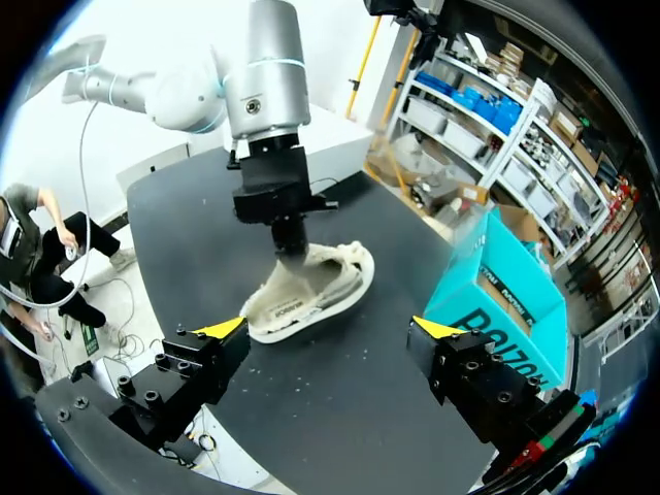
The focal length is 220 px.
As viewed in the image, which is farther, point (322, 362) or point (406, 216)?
point (406, 216)

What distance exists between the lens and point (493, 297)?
48.0 cm

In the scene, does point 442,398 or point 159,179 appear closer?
point 442,398

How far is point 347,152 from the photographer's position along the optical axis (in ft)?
1.769

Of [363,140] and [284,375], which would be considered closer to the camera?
[284,375]

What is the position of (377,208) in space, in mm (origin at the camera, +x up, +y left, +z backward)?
(101, -128, -588)

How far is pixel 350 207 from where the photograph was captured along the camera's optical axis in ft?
1.841

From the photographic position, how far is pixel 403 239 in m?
0.535

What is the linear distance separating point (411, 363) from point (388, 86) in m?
2.385

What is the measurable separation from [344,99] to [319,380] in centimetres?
233.6

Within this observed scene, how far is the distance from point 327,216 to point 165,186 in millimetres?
470

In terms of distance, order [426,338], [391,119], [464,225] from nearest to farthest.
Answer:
[426,338] < [464,225] < [391,119]

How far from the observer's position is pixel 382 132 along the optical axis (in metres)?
2.180

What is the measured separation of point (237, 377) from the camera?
0.266 m

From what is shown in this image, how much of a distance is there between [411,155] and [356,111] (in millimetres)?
827

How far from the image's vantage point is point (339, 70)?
5.058ft

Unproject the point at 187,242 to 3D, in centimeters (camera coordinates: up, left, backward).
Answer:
(0.5, 30.2, -38.5)

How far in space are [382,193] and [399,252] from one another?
0.723 ft

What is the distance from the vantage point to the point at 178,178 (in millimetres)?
493

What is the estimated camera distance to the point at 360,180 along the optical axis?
0.652 meters

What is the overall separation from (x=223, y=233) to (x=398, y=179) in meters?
1.970

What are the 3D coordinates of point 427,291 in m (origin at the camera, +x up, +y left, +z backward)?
(-0.104, -0.216, -0.450)

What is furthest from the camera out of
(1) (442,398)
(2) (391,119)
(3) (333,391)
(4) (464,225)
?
(2) (391,119)
